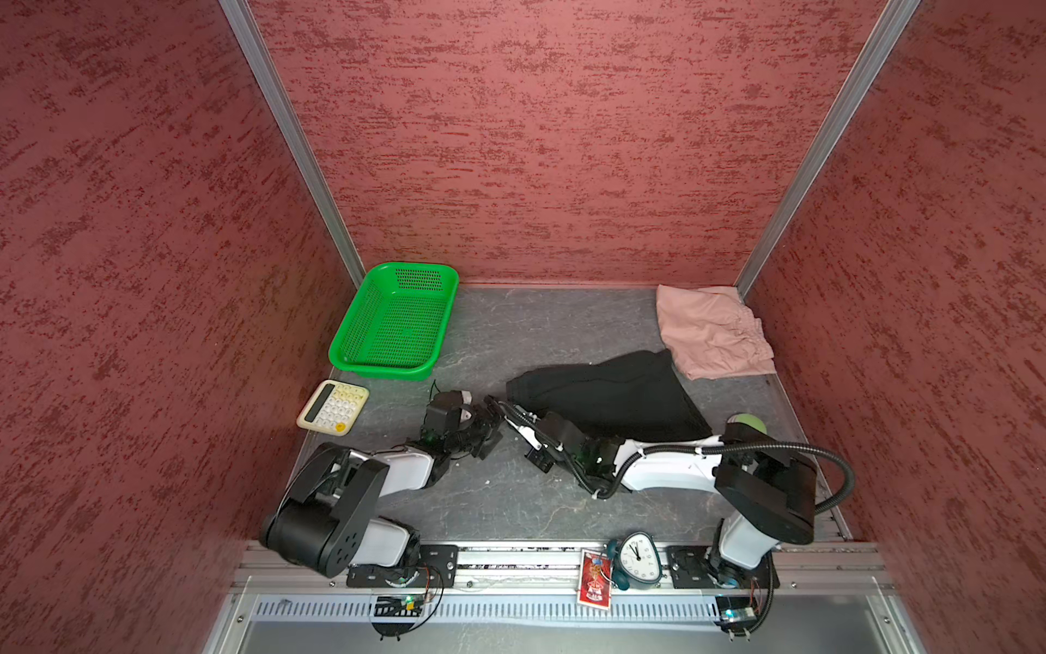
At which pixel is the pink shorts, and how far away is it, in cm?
(706, 331), 108.7 cm
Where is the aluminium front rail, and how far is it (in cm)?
(556, 598), 72.6 cm
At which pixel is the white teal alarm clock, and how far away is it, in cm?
(636, 561), 72.9 cm
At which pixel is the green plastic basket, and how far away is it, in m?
(396, 323), 1.136 m
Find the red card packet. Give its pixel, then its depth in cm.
(595, 570), 73.5 cm
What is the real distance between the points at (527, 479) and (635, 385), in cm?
36.3
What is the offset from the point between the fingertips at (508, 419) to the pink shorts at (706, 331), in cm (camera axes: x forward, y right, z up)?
18.2, 53.5, 19.8
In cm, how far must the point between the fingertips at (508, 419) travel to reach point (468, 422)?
12.3
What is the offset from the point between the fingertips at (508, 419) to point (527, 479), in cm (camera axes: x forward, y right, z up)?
-4.3, 4.5, -12.2
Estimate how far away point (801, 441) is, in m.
0.977
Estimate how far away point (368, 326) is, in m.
1.104
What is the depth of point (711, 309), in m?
1.134
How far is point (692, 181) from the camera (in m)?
0.989
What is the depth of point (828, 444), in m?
0.906
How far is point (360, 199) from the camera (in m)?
1.036
